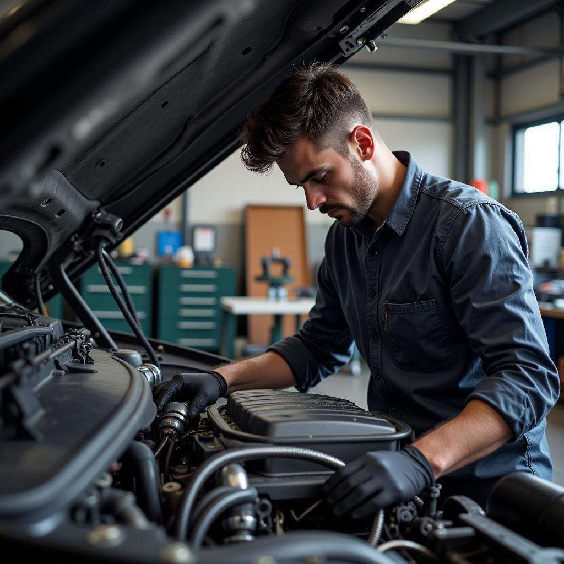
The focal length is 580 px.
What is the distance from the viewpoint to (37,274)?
154 centimetres

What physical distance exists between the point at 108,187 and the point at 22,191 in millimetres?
944

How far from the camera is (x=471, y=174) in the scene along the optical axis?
6.30 metres

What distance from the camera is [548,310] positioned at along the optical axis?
4000 millimetres

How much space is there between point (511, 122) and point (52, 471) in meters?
6.69

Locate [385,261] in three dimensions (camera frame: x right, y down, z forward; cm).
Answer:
(23, -5, 129)

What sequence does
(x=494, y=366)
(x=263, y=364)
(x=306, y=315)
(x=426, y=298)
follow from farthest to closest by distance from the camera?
1. (x=306, y=315)
2. (x=263, y=364)
3. (x=426, y=298)
4. (x=494, y=366)

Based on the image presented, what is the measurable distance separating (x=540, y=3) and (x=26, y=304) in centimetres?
485

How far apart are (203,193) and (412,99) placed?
252 cm

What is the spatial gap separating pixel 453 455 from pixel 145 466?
461mm

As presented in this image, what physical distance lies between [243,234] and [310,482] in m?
5.57

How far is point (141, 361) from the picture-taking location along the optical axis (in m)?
1.35

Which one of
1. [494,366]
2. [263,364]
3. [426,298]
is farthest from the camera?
[263,364]

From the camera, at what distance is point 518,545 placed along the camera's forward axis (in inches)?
24.0

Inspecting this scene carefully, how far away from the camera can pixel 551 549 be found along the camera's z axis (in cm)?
60

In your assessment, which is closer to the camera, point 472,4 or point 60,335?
point 60,335

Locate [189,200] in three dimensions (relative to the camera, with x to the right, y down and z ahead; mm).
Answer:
(-968, -847, 6066)

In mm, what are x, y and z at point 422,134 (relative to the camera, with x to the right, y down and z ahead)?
(1551, -1624, 6410)

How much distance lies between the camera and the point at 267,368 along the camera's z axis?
57.2 inches

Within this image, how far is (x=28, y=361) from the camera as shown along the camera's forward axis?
653mm

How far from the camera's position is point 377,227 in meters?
1.37

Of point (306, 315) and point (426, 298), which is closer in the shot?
point (426, 298)
